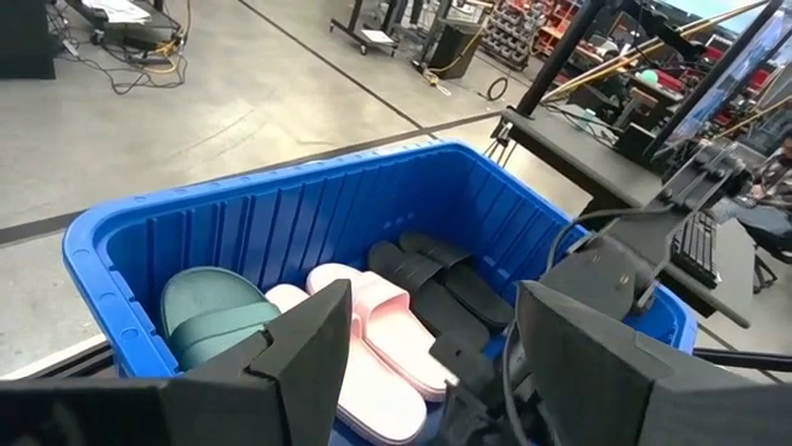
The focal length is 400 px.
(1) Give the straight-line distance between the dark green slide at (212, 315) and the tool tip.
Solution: 29.0cm
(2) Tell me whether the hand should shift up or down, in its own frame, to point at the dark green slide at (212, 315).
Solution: down
